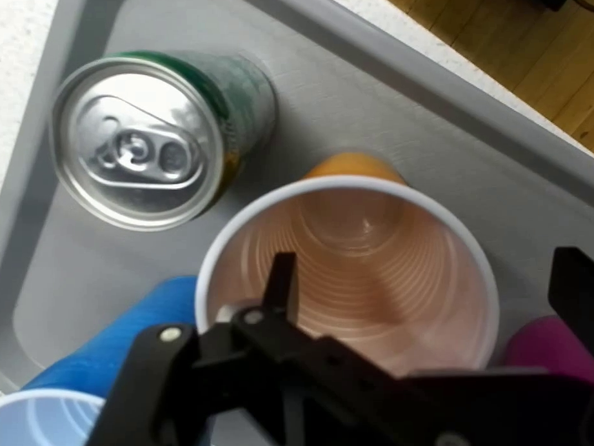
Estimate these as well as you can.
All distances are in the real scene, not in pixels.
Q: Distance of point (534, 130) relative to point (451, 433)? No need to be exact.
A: distance from point (451, 433) to point (534, 130) is roughly 7 inches
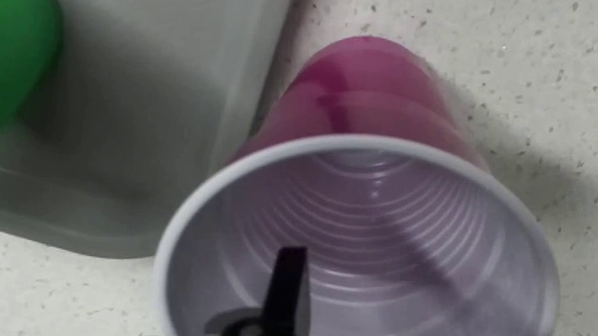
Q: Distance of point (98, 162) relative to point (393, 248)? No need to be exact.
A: distance from point (393, 248) to point (98, 162) is roughly 5 inches
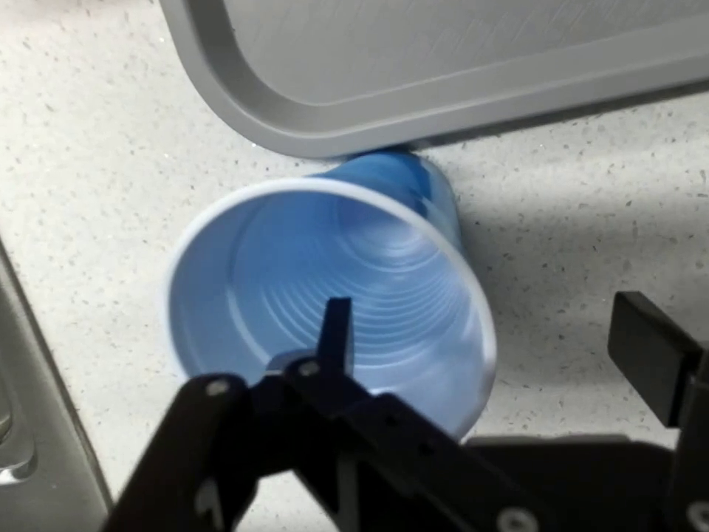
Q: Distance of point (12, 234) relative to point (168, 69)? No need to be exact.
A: distance from point (168, 69) to point (12, 234) is roughly 5 inches
